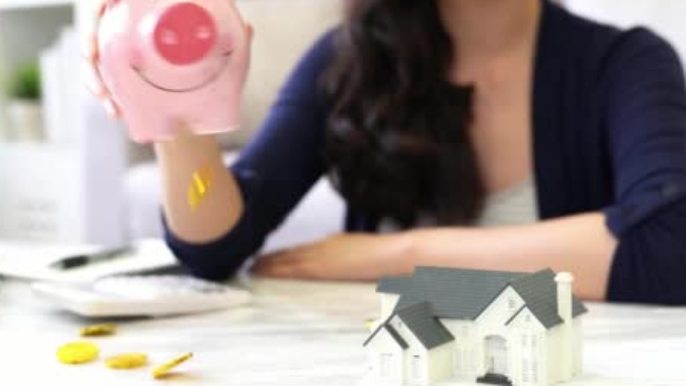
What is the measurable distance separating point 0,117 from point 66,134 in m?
0.26

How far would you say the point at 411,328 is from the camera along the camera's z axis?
575 mm

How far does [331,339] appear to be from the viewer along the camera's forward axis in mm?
723

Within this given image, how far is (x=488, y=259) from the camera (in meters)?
0.97

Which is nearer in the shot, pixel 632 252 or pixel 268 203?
pixel 632 252

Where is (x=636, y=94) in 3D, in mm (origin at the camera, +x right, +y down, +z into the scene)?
(316, -106, 1113)

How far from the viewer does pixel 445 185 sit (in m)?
1.21

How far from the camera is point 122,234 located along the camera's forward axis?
2.26m

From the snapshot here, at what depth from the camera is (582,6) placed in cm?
222

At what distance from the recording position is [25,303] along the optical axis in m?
0.87

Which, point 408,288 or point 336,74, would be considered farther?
point 336,74

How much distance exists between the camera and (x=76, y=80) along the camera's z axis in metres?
2.79

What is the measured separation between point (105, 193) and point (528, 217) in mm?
1317

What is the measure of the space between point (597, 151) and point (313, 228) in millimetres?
865

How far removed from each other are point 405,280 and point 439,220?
623mm

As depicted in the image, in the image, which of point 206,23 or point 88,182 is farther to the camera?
point 88,182

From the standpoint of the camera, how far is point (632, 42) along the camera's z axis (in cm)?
119

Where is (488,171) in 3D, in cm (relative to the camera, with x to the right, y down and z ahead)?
(18, -3, 125)

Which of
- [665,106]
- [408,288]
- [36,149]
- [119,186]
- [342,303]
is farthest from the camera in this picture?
[36,149]

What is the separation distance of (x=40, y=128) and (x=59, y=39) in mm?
295

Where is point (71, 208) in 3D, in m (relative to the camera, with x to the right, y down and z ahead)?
(-0.73, 0.04, 2.75)

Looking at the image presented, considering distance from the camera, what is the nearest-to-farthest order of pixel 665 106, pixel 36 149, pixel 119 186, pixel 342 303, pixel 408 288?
pixel 408 288 < pixel 342 303 < pixel 665 106 < pixel 119 186 < pixel 36 149

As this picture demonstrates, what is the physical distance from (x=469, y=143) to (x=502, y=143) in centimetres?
4
